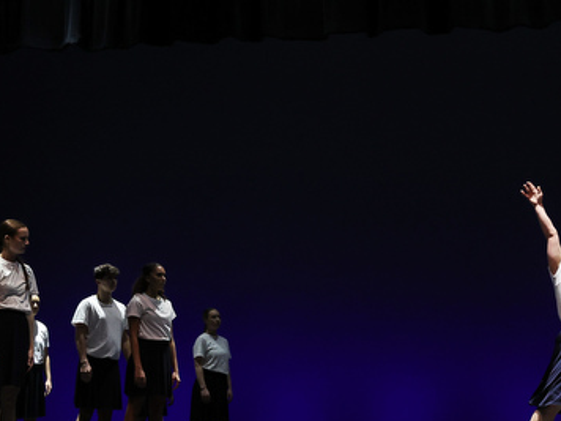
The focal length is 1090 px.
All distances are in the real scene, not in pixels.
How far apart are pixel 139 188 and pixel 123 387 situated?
7.82 feet

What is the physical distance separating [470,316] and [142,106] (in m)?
3.34

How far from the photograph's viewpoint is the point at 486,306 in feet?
29.1

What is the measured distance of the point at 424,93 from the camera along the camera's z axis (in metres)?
9.26

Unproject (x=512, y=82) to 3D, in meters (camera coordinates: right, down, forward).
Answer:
(1.92, -1.06, 9.17)

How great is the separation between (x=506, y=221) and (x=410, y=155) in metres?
0.95

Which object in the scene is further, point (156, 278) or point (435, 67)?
point (435, 67)

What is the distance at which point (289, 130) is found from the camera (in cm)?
938

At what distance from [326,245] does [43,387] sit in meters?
2.70

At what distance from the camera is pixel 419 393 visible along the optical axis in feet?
28.9

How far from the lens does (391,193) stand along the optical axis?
914 cm

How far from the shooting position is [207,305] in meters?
9.20

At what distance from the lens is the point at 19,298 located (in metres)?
6.28

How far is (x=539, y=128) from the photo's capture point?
29.7ft

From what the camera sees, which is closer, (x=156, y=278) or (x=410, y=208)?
(x=156, y=278)

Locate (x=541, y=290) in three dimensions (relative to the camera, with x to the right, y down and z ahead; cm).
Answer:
(207, 64, 886)

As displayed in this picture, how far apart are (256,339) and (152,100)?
2.32 metres

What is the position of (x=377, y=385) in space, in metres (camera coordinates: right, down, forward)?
(0.78, 1.41, 8.87)

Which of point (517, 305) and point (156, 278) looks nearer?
point (156, 278)

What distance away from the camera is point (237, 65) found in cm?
955

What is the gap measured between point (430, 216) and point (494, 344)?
1.14 m
